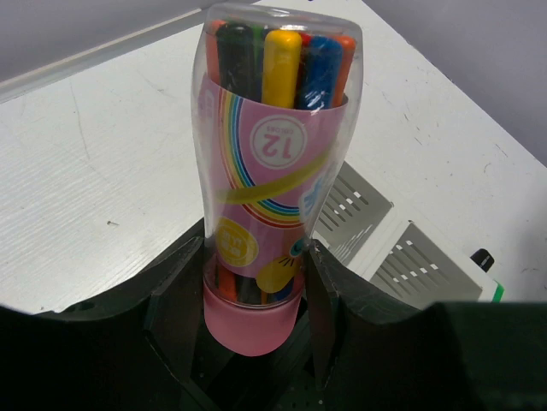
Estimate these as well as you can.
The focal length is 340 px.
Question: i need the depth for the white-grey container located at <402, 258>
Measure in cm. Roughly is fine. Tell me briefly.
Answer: In this image, the depth of the white-grey container located at <402, 258> is roughly 29 cm.

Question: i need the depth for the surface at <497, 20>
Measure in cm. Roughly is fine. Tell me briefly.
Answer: In this image, the depth of the surface at <497, 20> is roughly 55 cm.

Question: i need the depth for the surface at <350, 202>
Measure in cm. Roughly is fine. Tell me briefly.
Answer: In this image, the depth of the surface at <350, 202> is roughly 29 cm.

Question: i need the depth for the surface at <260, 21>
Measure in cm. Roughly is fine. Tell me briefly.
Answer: In this image, the depth of the surface at <260, 21> is roughly 8 cm.

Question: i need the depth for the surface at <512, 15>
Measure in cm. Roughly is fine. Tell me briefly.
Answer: In this image, the depth of the surface at <512, 15> is roughly 54 cm.

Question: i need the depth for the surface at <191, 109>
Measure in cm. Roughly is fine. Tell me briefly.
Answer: In this image, the depth of the surface at <191, 109> is roughly 40 cm.

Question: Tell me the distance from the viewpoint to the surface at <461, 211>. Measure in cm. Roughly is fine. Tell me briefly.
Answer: The distance between the lens and the surface at <461, 211> is 47 cm.

